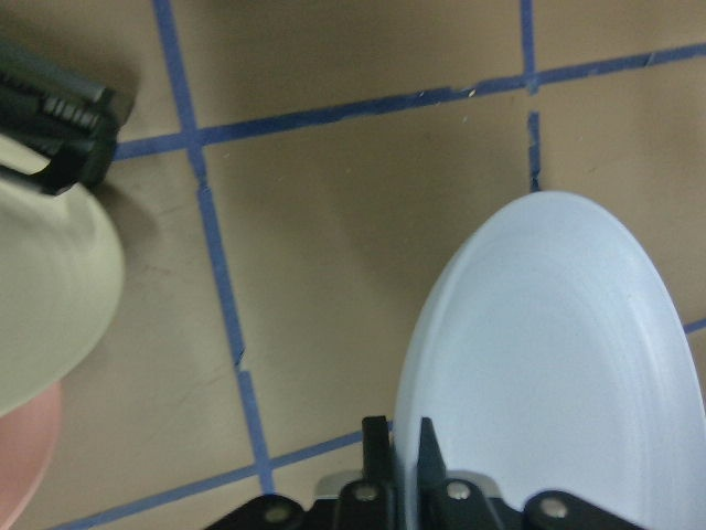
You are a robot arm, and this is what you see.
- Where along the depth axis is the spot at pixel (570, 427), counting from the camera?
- 22 cm.
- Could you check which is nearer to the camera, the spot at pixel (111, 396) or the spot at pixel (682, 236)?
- The spot at pixel (111, 396).
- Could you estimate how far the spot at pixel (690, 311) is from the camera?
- 46 cm.
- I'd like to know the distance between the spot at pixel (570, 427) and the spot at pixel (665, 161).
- 29 cm.
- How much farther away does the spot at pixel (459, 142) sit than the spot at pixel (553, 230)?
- 16 cm.
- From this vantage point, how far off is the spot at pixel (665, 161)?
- 41 cm.
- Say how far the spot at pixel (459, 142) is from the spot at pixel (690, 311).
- 29 cm.
